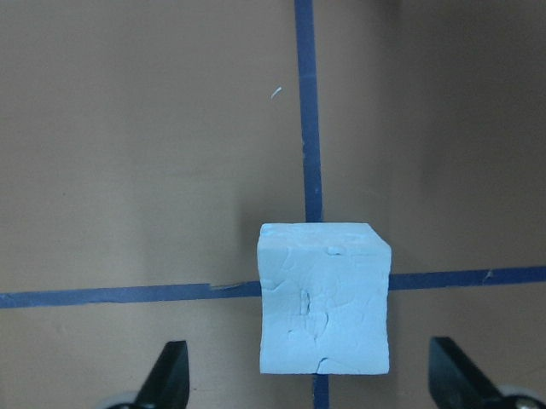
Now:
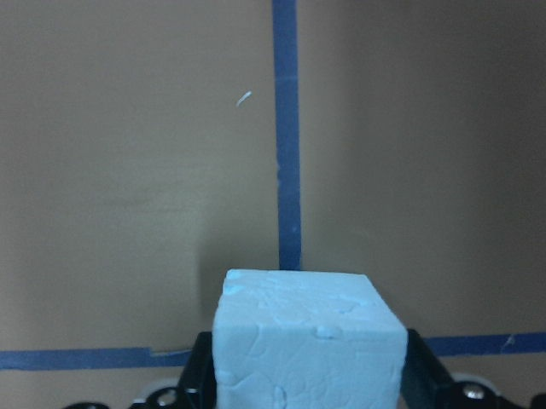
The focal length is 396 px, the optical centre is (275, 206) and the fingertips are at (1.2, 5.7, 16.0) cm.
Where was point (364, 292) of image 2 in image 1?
[364, 231]
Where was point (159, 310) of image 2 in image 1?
[215, 255]
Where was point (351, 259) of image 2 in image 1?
[362, 213]
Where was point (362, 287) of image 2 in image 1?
[362, 229]
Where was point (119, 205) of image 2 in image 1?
[185, 175]
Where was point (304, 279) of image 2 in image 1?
[319, 227]
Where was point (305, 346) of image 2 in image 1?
[321, 260]
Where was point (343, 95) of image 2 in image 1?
[352, 86]
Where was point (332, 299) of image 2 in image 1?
[339, 235]
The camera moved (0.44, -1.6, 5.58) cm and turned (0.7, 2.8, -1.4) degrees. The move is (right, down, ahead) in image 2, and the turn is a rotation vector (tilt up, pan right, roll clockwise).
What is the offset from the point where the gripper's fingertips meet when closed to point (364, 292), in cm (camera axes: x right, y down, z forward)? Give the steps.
Same point in image 1: (364, 231)
Lens distortion: small
With the camera's turn undone = (364, 231) rotated by (-0.7, -2.8, 1.4) degrees = (343, 238)
Shift in y = 238 - 292 = -54 px
Pixels from centre = 238 - 206 = 32 px
Depth = (focal length * move down - pixels from centre * move ahead) / shift = (396 * (-1.6) - 32 * 5.58) / (-54) = (-633.6 - 178.56) / (-54) = -812.16 / (-54) = 15.0 cm
Right of the camera = (x - centre x) * depth / focal length = (364 - 275) * 15.0 / 396 = 3.4 cm
Down from the camera = (y - centre y) * depth / focal length = (292 - 206) * 15.0 / 396 = 3.3 cm
From the fingertips = (right, down, depth) - fingertips = (3.4, 3.3, 15.0) - (1.2, 5.7, 16.0) = (2.2, -2.4, -1.0) cm
Would closing now pinch that exact spot? no
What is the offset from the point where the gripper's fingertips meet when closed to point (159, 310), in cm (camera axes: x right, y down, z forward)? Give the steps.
Same point in image 1: (215, 255)
Lens distortion: small
With the camera's turn undone = (215, 255) rotated by (-0.7, -2.8, 1.4) degrees = (194, 259)
Shift in y = 259 - 310 = -51 px
Pixels from centre = 259 - 206 = 53 px
Depth = (focal length * move down - pixels from centre * move ahead) / shift = (396 * (-1.6) - 53 * 5.58) / (-51) = (-633.6 - 295.74) / (-51) = -929.34 / (-51) = 18.2 cm
Right of the camera = (x - centre x) * depth / focal length = (159 - 275) * 18.2 / 396 = -5.3 cm
Down from the camera = (y - centre y) * depth / focal length = (310 - 206) * 18.2 / 396 = 4.8 cm
From the fingertips = (right, down, depth) - fingertips = (-5.3, 4.8, 18.2) - (1.2, 5.7, 16.0) = (-6.5, -0.9, 2.2) cm
Would closing now pinch that exact spot? no
